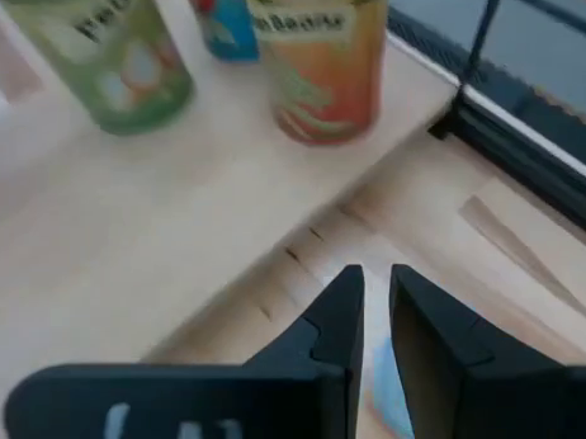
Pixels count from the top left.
Which way to the blue-topped can at pixel column 234, row 20 from the tool tip, left or right?

left

In the end effector's frame, what's the up/down move from the current aim to the blue-topped can at pixel column 234, row 20? (Unit: mm)

77 mm up

Determine if the end effector, advanced 400 mm along its pointing direction, would still be short of the blue-topped can at pixel column 234, row 20. (yes/no)

no

